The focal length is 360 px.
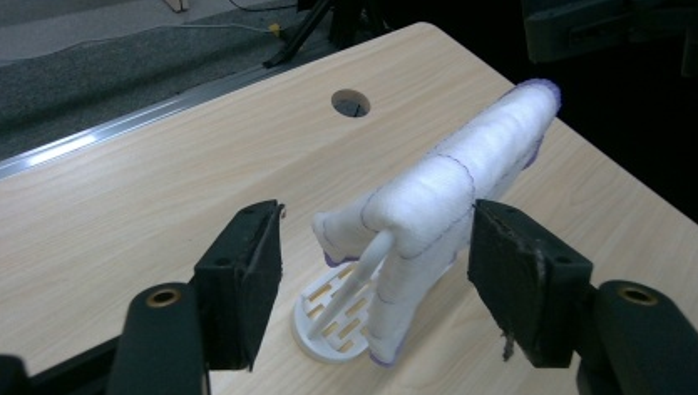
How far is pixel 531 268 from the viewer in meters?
0.070

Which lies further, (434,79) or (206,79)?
(206,79)

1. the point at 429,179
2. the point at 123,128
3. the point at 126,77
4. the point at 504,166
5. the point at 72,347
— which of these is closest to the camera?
the point at 429,179

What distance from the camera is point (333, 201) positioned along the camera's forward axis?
1.182 ft

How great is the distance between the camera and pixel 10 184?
0.302 meters

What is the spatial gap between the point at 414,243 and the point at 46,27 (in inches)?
66.62

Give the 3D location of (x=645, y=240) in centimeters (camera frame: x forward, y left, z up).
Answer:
(42.1, -34.6, -5.0)

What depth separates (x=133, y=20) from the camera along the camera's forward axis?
1.380 m

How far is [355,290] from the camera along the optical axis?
15.3 centimetres

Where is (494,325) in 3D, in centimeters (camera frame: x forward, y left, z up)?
(32.5, -13.1, -11.5)

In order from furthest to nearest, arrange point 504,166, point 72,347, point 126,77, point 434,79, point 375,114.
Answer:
point 126,77, point 434,79, point 375,114, point 72,347, point 504,166

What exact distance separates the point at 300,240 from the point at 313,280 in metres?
0.040

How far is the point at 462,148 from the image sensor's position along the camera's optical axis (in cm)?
14.9

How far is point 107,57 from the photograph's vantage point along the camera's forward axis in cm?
125.0

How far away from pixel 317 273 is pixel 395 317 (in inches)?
5.82

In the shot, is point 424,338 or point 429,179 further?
point 424,338

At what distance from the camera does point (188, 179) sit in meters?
0.339

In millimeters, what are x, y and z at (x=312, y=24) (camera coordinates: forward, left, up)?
(1347, 137, 643)

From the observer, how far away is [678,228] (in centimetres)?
44.3

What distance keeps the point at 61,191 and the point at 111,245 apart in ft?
0.234

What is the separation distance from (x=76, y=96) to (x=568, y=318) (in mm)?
1436

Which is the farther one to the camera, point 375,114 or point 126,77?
point 126,77
